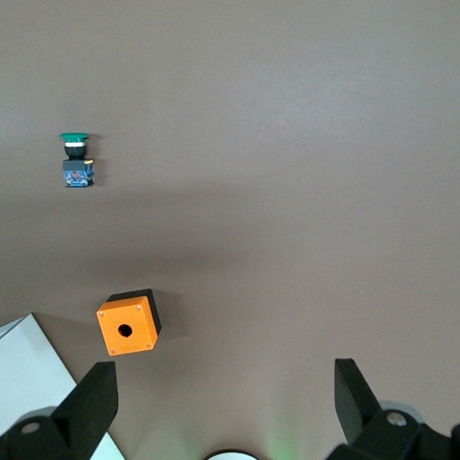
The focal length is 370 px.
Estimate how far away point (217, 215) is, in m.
0.589
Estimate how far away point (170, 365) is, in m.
0.653
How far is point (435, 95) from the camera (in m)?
0.548
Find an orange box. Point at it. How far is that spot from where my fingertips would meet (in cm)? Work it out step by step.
Where the fingertips would meet: pixel (225, 366), depth ≈ 16.4 cm
Orange box: pixel (129, 323), depth ≈ 56.3 cm
Ahead = object depth - fingertip depth = 56.3 - 16.4 = 39.9 cm
Right of the fingertips ≈ -17.3 cm
Down from the fingertips ≈ 8.0 cm
Distance = sqrt(ahead^2 + right^2 + down^2) = sqrt(39.9^2 + (-17.3)^2 + 8.0^2) = 44.2 cm
